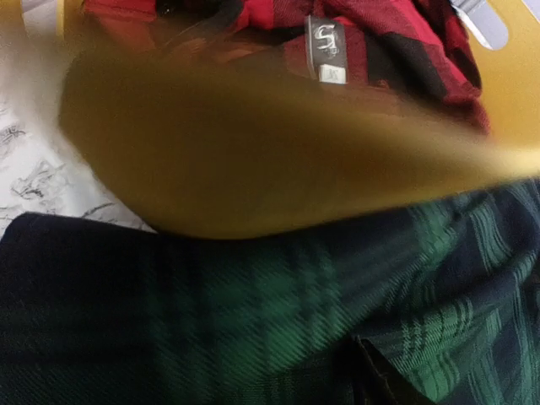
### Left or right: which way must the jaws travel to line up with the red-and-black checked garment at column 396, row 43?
right

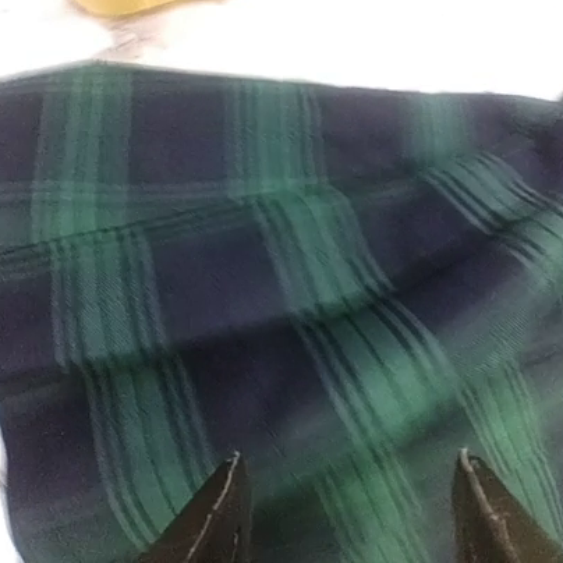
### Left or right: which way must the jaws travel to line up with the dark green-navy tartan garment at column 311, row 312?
left

